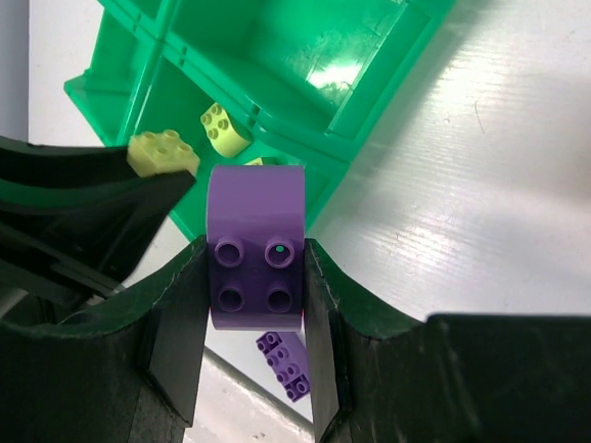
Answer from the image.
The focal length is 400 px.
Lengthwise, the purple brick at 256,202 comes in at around 2.3 in.
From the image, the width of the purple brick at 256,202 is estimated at 1.2 in.
